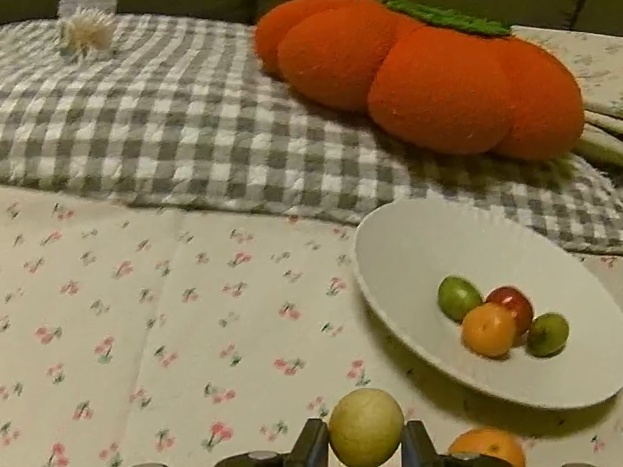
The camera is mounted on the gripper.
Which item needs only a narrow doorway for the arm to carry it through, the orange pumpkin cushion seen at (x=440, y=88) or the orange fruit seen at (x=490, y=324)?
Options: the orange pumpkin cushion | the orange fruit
the orange fruit
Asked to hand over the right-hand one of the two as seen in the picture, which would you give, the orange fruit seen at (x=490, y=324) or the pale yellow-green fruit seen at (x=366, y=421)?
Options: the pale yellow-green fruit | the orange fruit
the orange fruit
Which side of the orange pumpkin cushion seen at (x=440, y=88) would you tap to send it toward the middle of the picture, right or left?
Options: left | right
right
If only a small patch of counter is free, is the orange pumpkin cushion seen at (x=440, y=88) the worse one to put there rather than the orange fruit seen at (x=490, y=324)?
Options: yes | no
yes
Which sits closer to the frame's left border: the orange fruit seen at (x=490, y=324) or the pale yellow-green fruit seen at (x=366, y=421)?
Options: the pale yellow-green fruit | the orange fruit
the pale yellow-green fruit
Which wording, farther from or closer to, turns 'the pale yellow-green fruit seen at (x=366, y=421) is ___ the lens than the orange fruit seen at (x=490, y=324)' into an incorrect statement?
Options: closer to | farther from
farther from
